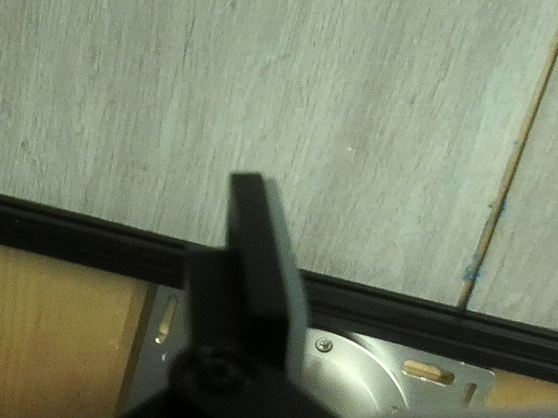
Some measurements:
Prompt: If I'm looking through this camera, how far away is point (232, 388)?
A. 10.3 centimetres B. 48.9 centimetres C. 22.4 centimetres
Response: A

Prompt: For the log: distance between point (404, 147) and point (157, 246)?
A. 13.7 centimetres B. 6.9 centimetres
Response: A

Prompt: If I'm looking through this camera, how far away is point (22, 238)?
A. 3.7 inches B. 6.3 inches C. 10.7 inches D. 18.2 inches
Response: D

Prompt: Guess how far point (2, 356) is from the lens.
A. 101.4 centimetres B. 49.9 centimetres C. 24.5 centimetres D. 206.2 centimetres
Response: B

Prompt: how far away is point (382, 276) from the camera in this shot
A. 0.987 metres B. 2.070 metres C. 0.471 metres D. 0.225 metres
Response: C

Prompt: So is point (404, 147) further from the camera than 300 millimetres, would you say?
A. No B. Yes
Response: B

